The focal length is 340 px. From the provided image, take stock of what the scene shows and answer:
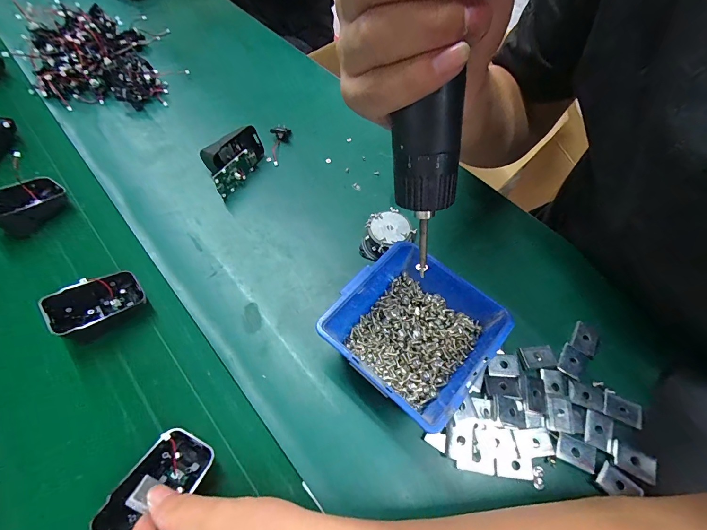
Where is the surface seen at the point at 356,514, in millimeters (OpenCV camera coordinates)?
(3, 179, 245)

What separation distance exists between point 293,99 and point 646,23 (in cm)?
38.9

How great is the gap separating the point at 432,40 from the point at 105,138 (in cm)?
45.5

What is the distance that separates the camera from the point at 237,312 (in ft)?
1.041

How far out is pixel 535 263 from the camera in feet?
1.170

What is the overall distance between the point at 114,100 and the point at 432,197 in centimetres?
49.0

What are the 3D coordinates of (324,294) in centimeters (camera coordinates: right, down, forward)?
(-2.8, 2.9, 33.3)

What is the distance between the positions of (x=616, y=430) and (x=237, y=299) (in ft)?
1.123

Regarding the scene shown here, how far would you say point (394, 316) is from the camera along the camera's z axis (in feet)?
1.001

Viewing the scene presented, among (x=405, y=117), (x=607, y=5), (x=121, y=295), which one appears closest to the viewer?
(x=405, y=117)

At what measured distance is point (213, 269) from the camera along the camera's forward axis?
0.339 meters

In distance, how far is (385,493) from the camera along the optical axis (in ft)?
0.834

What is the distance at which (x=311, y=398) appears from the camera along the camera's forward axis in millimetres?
287

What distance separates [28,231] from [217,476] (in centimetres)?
33.2

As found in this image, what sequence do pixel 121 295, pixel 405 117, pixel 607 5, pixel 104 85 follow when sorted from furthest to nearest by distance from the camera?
pixel 104 85
pixel 121 295
pixel 607 5
pixel 405 117

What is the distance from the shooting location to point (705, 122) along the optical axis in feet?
0.549

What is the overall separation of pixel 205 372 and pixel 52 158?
13.52 inches

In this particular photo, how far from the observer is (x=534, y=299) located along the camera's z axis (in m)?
0.338

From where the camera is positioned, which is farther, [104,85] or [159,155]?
[104,85]

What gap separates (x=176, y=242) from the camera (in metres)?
0.353

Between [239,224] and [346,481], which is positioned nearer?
[346,481]

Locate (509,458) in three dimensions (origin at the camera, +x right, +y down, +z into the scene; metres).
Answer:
(0.118, 0.147, 0.257)

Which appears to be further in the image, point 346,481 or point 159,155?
point 159,155
